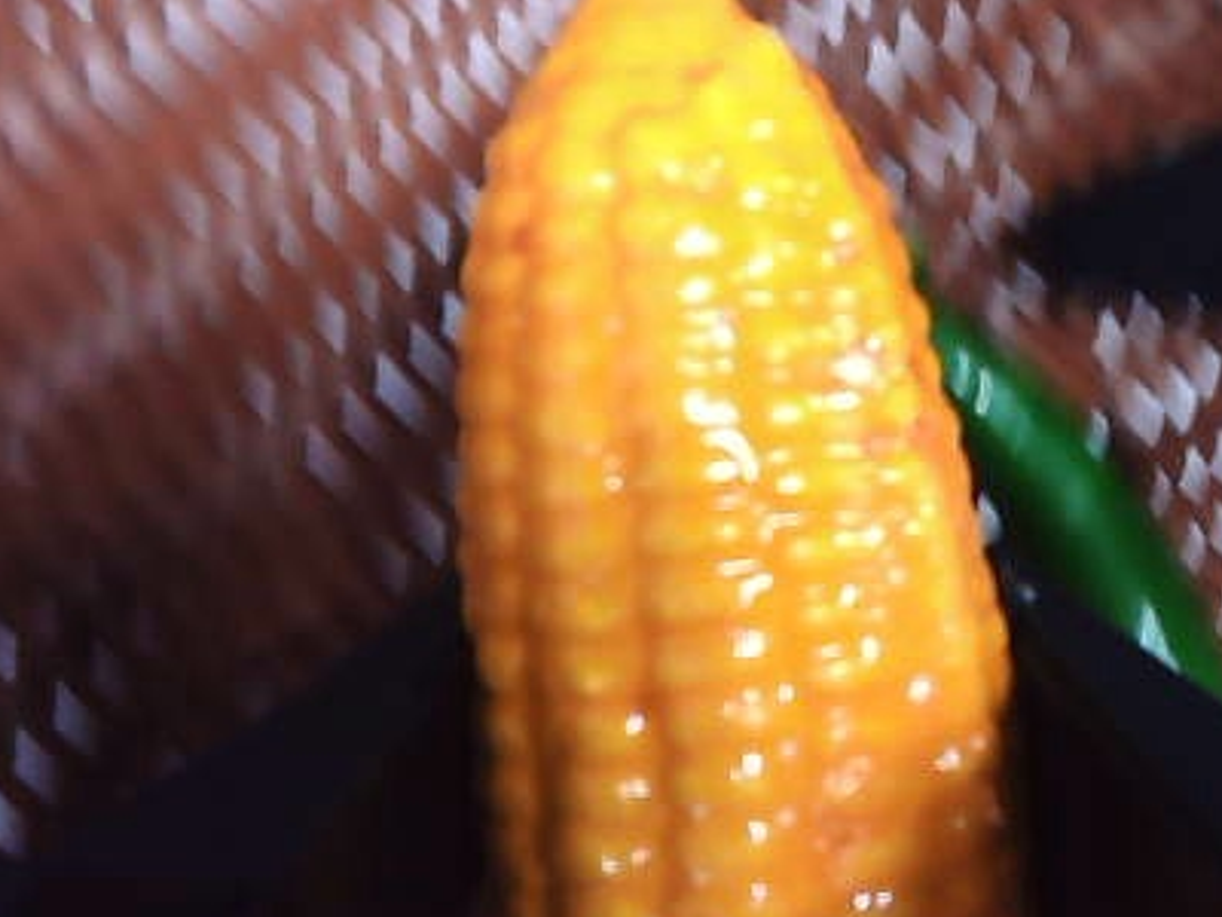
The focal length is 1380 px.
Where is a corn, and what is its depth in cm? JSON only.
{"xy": [725, 560], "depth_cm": 9.9}
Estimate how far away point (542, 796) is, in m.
0.099
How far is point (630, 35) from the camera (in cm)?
11.8
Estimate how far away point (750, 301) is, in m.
0.104
